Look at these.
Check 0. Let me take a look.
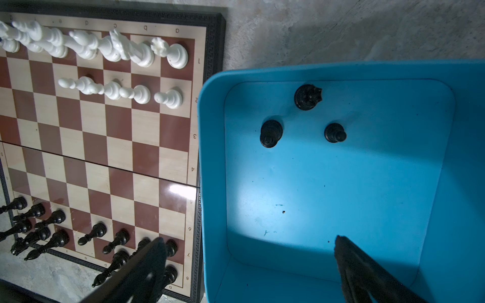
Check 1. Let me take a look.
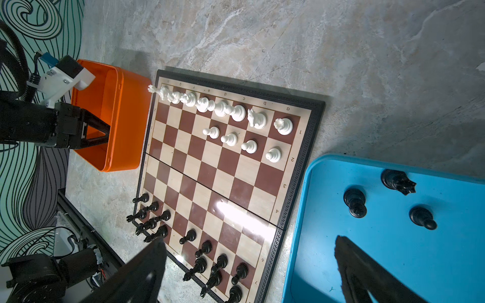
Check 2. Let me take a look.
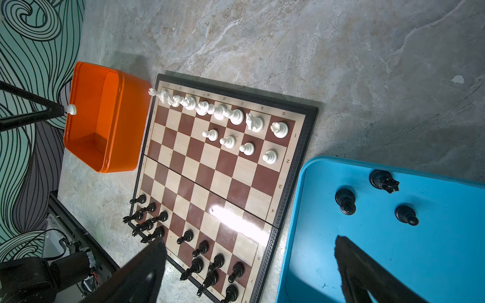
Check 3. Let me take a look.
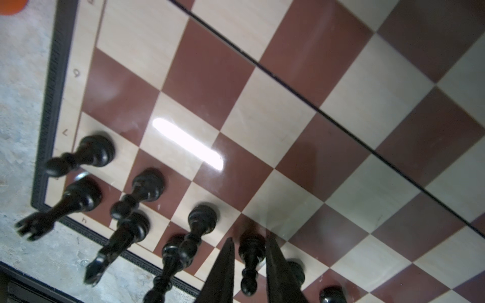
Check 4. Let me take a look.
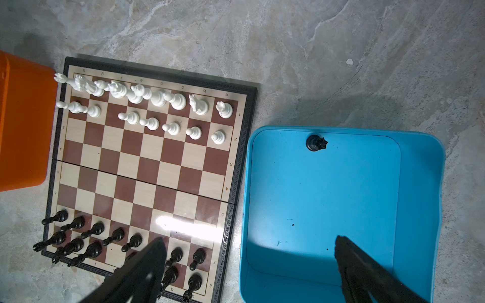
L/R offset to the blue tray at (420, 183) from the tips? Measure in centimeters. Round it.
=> Right 18 cm.
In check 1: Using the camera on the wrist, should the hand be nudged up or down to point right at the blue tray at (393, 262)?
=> Down.
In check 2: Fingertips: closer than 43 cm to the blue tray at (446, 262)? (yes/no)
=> Yes.
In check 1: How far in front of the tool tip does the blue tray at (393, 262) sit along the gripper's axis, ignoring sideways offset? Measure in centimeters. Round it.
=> 4 cm.
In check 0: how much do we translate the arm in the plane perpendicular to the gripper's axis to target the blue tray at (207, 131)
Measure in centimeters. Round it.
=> Left 3 cm, up 4 cm.
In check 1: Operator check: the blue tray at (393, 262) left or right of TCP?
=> Right.
